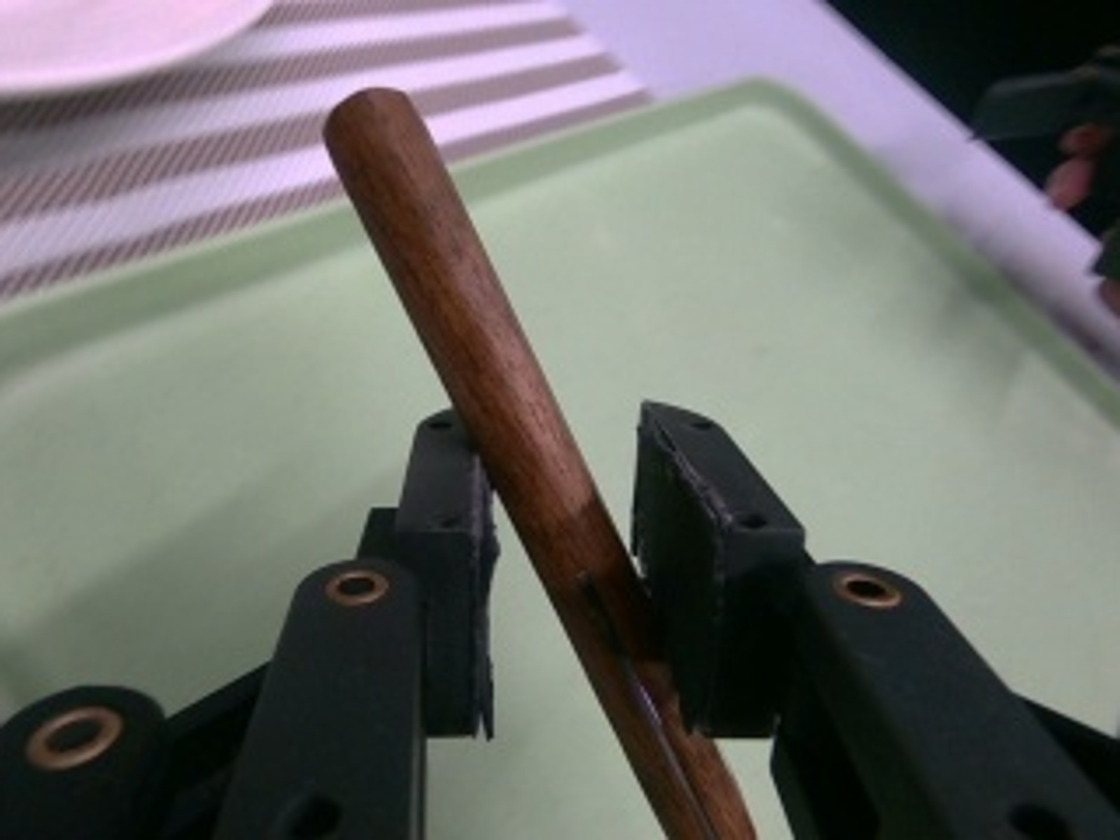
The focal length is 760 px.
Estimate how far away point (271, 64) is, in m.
0.214
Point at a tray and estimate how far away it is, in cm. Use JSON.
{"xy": [138, 442], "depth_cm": 13.7}
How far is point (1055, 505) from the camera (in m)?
0.273
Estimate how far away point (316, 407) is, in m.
0.158
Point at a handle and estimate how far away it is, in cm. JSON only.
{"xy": [386, 159], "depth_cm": 8.1}
